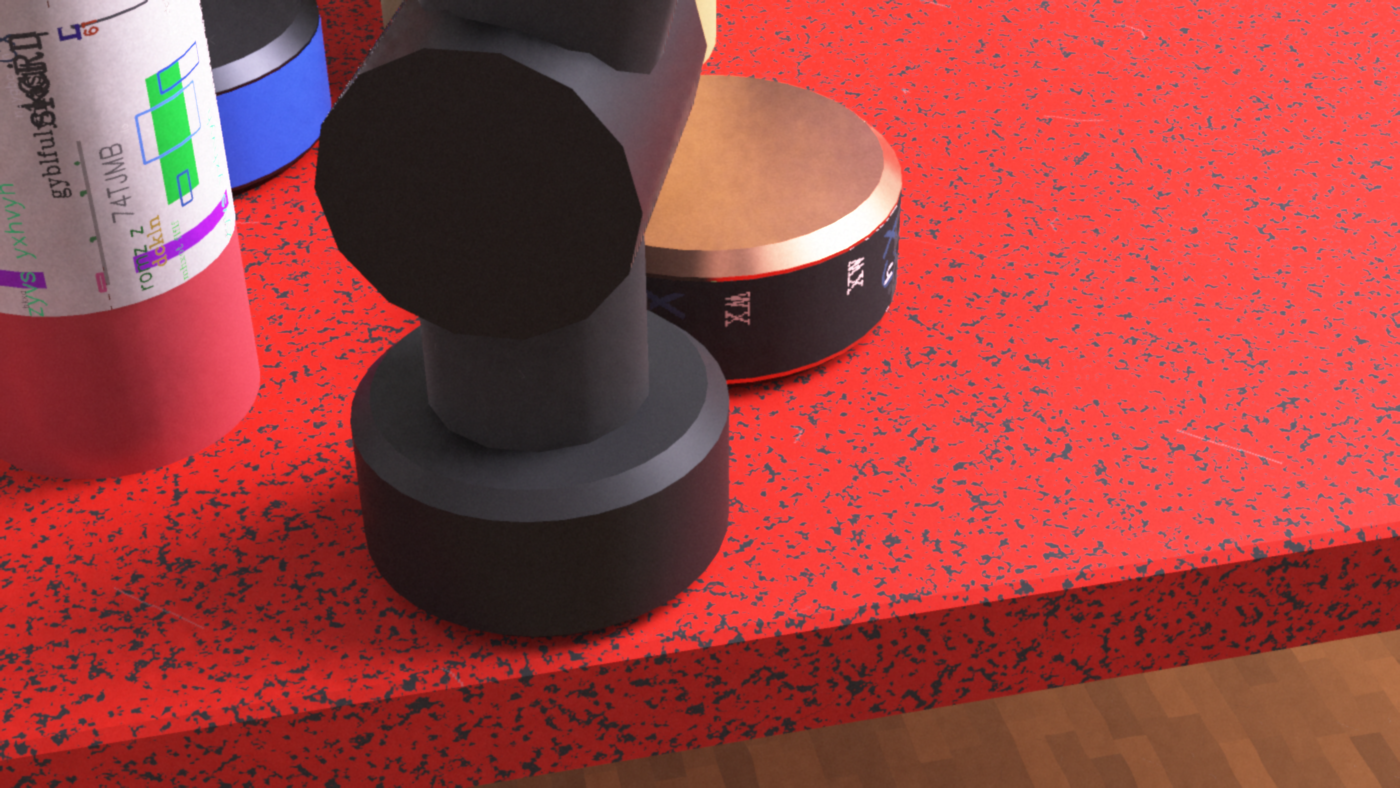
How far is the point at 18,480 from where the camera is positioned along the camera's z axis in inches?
16.95

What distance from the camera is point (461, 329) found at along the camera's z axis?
35.5 cm

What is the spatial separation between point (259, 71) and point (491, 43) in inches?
7.73

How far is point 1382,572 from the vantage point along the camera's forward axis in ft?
1.380

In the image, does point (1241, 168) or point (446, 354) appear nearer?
point (446, 354)

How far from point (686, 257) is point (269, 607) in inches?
4.31

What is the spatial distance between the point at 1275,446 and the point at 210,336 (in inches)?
8.62

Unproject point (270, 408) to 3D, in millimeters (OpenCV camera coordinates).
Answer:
(-91, 3, 450)

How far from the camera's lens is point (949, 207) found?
51.3 centimetres

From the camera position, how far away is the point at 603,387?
37.7 cm

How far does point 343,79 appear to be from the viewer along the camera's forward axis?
0.570 meters

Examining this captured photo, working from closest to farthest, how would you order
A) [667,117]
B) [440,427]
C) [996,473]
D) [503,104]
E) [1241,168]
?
[503,104]
[667,117]
[440,427]
[996,473]
[1241,168]

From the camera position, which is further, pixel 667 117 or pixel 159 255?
pixel 159 255

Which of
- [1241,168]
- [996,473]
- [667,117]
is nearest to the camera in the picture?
[667,117]

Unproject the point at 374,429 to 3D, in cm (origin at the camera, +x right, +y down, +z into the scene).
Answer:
(-5.9, 0.6, 38.6)

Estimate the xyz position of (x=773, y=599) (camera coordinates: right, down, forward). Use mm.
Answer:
(14, 39, 399)

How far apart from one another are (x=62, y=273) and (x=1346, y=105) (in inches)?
13.05

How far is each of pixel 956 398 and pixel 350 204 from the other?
0.157m

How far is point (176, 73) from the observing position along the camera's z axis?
39.6 cm

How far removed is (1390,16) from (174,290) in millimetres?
358

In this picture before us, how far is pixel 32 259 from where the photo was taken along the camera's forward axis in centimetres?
39.9

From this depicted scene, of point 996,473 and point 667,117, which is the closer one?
point 667,117

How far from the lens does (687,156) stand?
0.465 m
